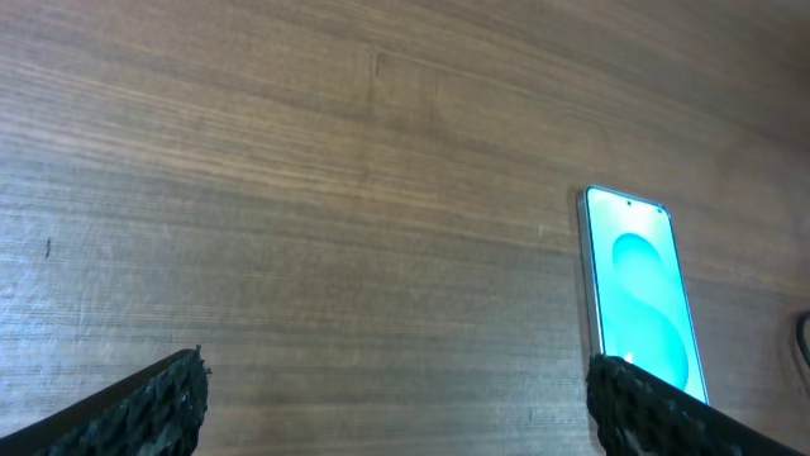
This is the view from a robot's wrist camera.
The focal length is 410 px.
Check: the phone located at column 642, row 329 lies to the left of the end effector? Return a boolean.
False

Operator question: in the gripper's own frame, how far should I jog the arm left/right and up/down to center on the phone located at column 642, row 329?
Right 0.130 metres, then down 0.076 metres

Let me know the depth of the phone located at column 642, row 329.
0.223 metres

